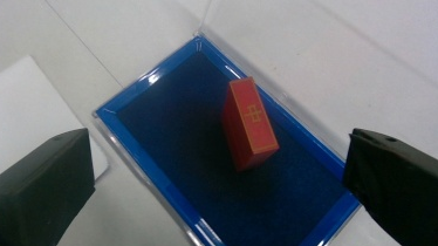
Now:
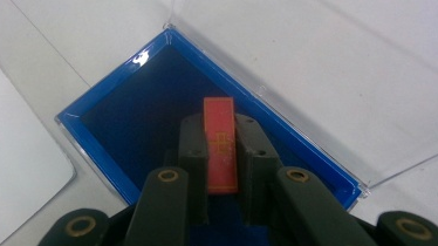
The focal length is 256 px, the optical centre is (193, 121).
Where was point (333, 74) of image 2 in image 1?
[345, 85]
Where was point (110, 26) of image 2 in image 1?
[140, 30]
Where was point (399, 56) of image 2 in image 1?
[406, 72]
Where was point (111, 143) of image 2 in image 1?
[146, 138]
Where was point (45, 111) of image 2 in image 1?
[79, 107]
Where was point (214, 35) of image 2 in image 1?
[237, 44]
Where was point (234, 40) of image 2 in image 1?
[256, 49]
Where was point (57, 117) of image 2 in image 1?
[96, 112]
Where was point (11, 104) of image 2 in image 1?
[47, 98]
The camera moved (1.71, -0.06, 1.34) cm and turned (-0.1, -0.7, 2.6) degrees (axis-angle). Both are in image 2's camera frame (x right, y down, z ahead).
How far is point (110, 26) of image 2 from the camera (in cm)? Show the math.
In image 1: (140, 30)
Lens distortion: small
With the camera's turn undone = (140, 30) rotated by (0.1, 0.7, -2.6) degrees = (139, 32)
Disparity in x = 139 - 110 = 29 px
Pixels from centre = 139 - 193 = -54 px
Depth = (focal length * move right - pixels from centre * move ahead) / disparity = (256 * 1.71 - (-54) * 1.34) / 29 = (437.76 - (-72.36)) / 29 = 510.12 / 29 = 17.6 cm
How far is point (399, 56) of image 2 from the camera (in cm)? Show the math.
In image 1: (406, 72)
Lens distortion: small
With the camera's turn undone = (406, 72) rotated by (0.1, 0.7, -2.6) degrees = (409, 61)
Disparity in x = 409 - 399 = 10 px
Pixels from centre = 409 - 193 = 216 px
Depth = (focal length * move right - pixels from centre * move ahead) / disparity = (256 * 1.71 - 216 * 1.34) / 10 = (437.76 - 289.44) / 10 = 148.32 / 10 = 14.8 cm
